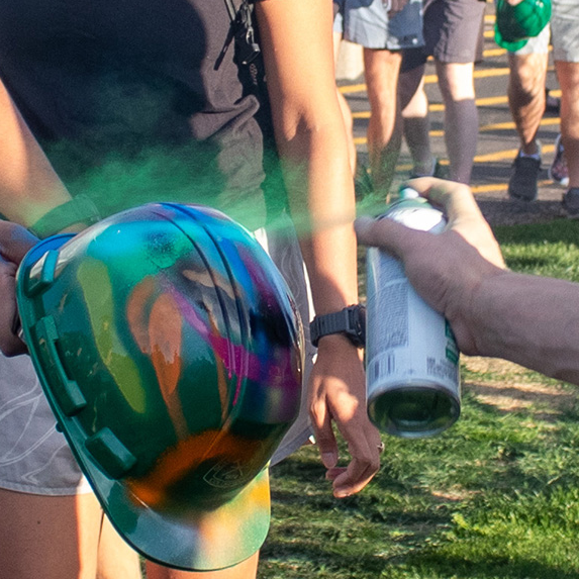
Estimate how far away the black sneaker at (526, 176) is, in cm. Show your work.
Edge pixels: (528, 155), (521, 201)
Physical span parallel to the image plane ~ 28.4 cm
Span in the image = sqrt((528 - 521)**2 + (201 - 155)**2) = 47 px
Focal length ~ 1270 px
Distance = focal length * physical span / span in the image = 1270 * 28.4 / 47 = 767.4 cm
